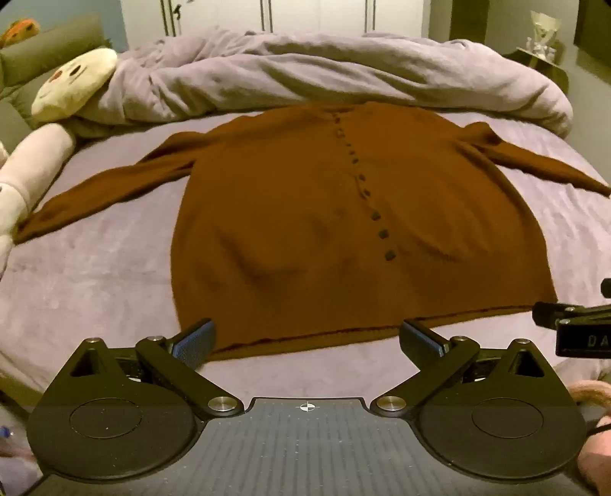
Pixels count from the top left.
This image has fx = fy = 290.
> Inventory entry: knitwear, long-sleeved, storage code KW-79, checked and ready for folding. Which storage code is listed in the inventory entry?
The storage code listed is KW-79.
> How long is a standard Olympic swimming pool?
A standard Olympic swimming pool is 50 metres long.
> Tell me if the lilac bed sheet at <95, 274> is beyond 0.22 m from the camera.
Yes.
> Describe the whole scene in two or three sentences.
A brown buttoned garment with long sleeves is spread out on a bed with pale lilac bedding, and a thick cover is bunched up behind it. Plush toys and cushions sit on the left, and white doors stand in the background. A dark two-jawed gripper fills the bottom of the view.
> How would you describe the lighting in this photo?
Dim, warm indoor lighting
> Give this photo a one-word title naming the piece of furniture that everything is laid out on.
Bed
